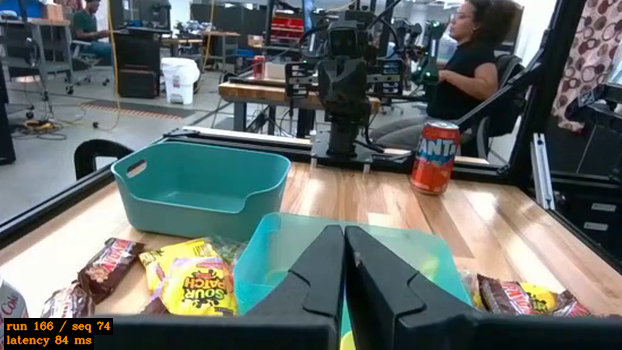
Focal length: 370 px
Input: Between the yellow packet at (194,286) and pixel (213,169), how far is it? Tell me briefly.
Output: Roughly 0.8 ft.
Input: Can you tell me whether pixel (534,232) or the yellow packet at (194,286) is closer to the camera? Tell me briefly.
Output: The yellow packet at (194,286) is the nearer one.
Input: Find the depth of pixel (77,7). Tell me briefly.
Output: About 16.0 ft from the camera.
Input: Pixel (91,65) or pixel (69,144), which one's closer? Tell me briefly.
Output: pixel (69,144)
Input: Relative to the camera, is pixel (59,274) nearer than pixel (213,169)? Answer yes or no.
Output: Yes
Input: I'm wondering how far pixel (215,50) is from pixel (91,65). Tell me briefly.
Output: approx 6.2 ft
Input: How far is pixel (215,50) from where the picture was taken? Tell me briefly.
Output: Maybe 17.4 ft.
